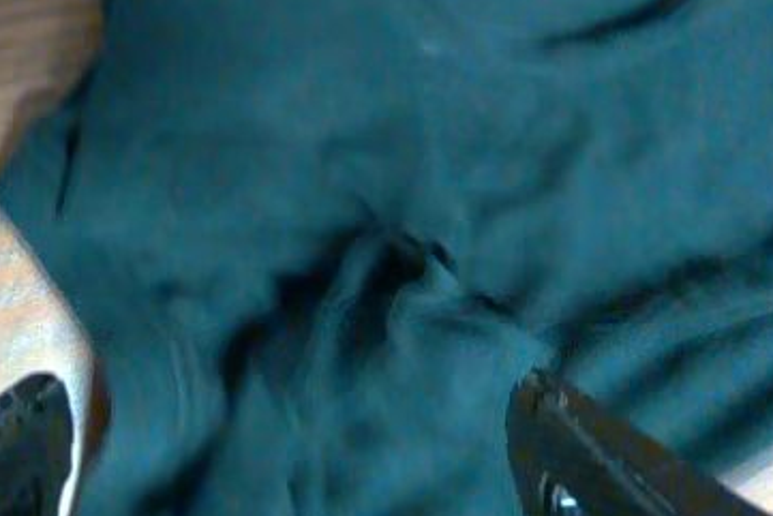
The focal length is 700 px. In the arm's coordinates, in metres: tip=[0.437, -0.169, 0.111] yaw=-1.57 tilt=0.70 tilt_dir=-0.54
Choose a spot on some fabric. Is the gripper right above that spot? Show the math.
Fabric: pixel (384, 189)
Where the gripper would land: (132, 324)
Gap right in the picture ≈ 0.078 m
Gap up in the picture ≈ 0.042 m
Picture right, in the arm's axes = (cos(yaw), sin(yaw)) = (cos(-1.57), sin(-1.57)) = (0.001, -1.000)
Picture up, in the arm's axes = (-sin(yaw), cos(yaw)) = (1.000, 0.001)
Move = gap right × picture right + gap up × picture up = 0.078 × (0.001, -1.000) + 0.042 × (1.000, 0.001) = (0.042, -0.078) m
Target = tip + move = (0.437, -0.169) + (0.042, -0.078) = (0.479, -0.247) m
Distance to move = √(0.042² + (-0.078)²) = 0.089 m
Lined up (within 0.02 m)? 0.089 ≥ 0.02, so no
